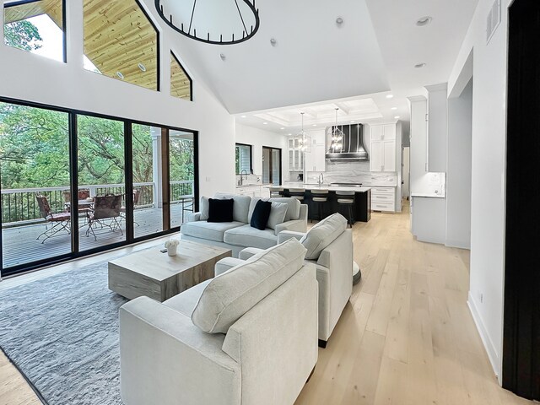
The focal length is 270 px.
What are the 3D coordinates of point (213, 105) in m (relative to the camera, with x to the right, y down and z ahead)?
(-1.37, -2.36, 6.65)

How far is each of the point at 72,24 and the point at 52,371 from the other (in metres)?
4.46

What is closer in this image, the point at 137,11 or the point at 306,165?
the point at 137,11

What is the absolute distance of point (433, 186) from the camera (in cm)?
565

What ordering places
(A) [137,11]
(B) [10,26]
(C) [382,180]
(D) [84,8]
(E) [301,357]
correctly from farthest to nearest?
(C) [382,180] > (A) [137,11] > (D) [84,8] > (B) [10,26] > (E) [301,357]

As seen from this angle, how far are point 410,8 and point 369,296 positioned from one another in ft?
9.26

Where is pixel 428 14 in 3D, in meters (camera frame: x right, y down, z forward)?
(1.54, -1.82, 2.64)

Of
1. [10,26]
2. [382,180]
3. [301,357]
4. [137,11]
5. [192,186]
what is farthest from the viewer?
[382,180]

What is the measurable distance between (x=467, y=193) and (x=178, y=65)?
6.02m

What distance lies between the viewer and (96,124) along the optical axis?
172 inches

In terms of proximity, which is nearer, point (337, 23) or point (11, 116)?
point (11, 116)

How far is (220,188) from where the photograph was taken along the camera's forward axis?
704 centimetres

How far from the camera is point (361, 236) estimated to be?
5453 millimetres

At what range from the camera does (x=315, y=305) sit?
170 centimetres

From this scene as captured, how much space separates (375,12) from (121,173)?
4420mm

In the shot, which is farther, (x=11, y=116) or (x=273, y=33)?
(x=273, y=33)

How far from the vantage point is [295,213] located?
4344 millimetres

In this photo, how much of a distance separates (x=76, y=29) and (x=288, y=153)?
8256 mm

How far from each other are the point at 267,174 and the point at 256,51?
5.92m

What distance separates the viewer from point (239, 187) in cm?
842

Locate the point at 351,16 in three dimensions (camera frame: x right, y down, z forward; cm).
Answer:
(119, -272, 398)

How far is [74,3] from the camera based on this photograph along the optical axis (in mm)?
3951

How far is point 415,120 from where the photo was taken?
5680 mm
